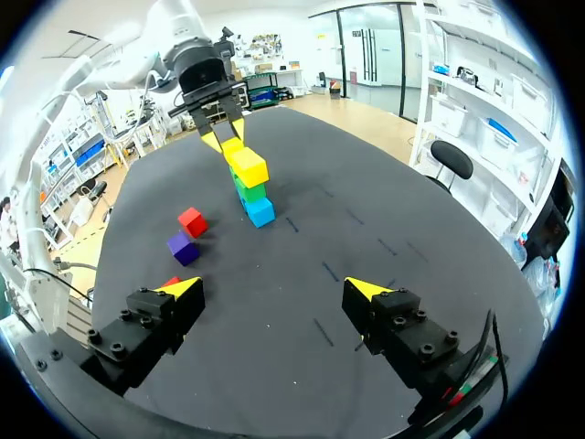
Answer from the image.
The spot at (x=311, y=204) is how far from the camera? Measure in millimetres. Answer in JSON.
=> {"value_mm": 296}
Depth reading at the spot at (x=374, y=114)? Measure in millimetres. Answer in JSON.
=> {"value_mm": 2736}
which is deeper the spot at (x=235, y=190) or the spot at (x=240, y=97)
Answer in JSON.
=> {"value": "spot at (x=240, y=97)"}
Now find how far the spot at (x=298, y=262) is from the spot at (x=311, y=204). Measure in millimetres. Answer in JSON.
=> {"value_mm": 103}
